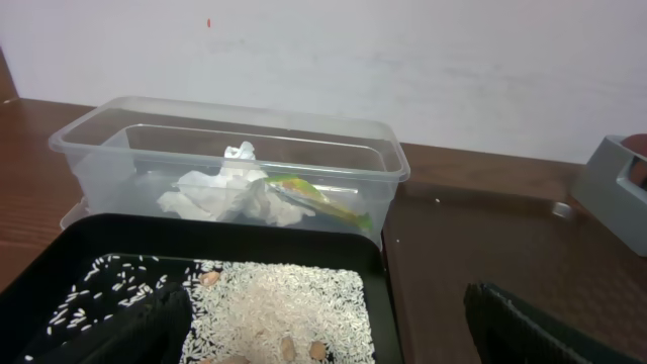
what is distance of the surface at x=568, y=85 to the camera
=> 57.1 cm from the camera.
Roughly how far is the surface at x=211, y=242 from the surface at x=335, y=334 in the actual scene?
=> It's about 13.9 cm.
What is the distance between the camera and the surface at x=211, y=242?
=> The surface at x=211, y=242 sits about 30.7 cm away.
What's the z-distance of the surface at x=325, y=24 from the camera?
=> The surface at x=325, y=24 sits about 52.7 cm away.
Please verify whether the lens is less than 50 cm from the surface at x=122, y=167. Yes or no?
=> Yes.
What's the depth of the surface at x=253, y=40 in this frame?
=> Its depth is about 54.0 cm.
